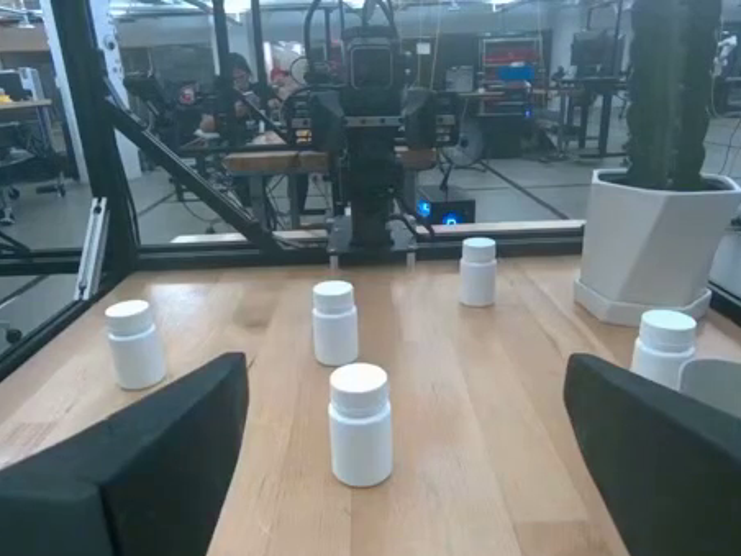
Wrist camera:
If the arm carries something sideways from the bottle at 358,409 to the white cap at 668,327, which direction does it move across the picture, left or right?
(A) right
(B) left
A
To tow the white cap at 668,327 further from the centre of the photo, which side of it should the rope be tied to, left or right?
(A) left
(B) right
B
